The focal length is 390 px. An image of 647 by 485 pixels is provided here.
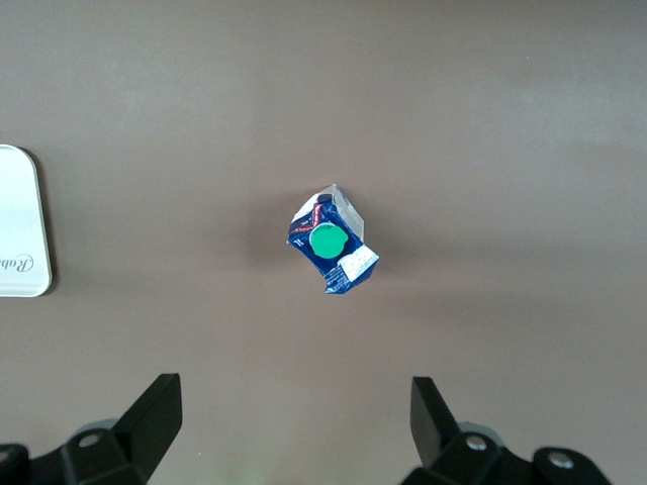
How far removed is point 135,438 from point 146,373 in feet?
1.88

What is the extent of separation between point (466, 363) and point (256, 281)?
352 millimetres

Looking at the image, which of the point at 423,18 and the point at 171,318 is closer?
the point at 423,18

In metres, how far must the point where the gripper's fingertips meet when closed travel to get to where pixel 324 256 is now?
0.21

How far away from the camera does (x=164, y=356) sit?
61.2cm

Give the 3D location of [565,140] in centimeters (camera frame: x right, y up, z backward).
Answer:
(32.9, 14.2, -53.3)

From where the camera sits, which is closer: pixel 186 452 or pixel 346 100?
pixel 346 100

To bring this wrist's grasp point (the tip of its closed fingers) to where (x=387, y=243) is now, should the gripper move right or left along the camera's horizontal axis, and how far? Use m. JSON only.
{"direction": "right", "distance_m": 0.100}

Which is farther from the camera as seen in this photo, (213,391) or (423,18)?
(213,391)

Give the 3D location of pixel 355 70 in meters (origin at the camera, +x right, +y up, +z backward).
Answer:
(0.039, 0.229, -0.512)

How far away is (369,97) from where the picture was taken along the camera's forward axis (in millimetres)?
520

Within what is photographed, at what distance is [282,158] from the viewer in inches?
21.23

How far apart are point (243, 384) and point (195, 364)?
0.08 metres

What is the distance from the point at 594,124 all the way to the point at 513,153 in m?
0.12

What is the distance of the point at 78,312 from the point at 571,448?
829 millimetres

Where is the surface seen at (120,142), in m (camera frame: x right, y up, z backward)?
(-0.282, 0.139, -0.535)

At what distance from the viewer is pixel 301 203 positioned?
1.817 feet

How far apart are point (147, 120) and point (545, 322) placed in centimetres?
65.1

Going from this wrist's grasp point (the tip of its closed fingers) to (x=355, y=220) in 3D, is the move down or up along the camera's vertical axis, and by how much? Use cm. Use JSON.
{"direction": "up", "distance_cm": 8.9}

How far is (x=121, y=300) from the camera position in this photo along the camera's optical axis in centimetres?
59.0

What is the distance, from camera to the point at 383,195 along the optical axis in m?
0.55

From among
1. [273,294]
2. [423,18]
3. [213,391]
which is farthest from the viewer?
[213,391]

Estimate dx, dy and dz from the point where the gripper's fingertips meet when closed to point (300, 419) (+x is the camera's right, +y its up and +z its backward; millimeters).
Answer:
(-31, -229, -475)

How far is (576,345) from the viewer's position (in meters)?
0.60

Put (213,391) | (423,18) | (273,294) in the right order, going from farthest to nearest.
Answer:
(213,391) > (273,294) > (423,18)

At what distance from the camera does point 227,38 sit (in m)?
0.50

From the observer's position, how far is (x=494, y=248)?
0.57 meters
